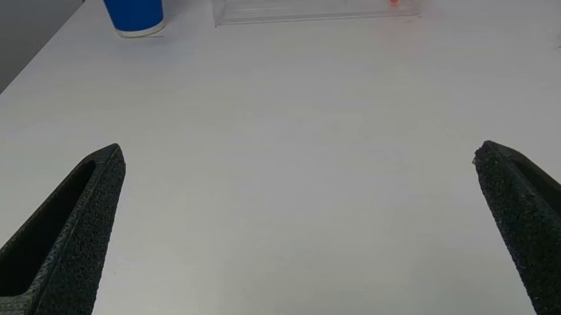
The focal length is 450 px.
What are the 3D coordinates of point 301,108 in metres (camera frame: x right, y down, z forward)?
(0.018, -0.041, 0.382)

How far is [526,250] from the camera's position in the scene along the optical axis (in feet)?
0.329

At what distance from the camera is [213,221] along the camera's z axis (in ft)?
0.937

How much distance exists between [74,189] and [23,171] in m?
0.281

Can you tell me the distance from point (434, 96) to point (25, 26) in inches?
26.33

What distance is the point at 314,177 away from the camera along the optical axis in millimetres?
312

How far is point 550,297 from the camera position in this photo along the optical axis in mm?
91

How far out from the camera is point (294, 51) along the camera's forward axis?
1.536ft

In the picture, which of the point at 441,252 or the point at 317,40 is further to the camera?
the point at 317,40

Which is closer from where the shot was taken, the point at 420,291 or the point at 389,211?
the point at 420,291

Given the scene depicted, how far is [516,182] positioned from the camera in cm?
10.5

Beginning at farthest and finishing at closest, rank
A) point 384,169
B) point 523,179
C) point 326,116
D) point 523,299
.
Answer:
point 326,116, point 384,169, point 523,299, point 523,179

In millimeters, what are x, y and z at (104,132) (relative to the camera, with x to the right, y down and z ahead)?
(-148, -21, 372)

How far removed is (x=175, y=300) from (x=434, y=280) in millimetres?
142

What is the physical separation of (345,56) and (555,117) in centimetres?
19.3

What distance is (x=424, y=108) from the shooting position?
37.2cm

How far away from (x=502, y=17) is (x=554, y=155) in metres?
0.253

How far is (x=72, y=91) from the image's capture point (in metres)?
0.428

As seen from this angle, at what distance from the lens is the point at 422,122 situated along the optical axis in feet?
1.174

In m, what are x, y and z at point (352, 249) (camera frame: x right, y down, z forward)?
(0.042, 0.054, 0.262)

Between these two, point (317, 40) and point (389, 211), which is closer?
point (389, 211)

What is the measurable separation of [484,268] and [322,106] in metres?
0.189

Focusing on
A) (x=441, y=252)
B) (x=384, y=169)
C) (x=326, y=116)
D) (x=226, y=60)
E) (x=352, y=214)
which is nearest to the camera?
(x=441, y=252)
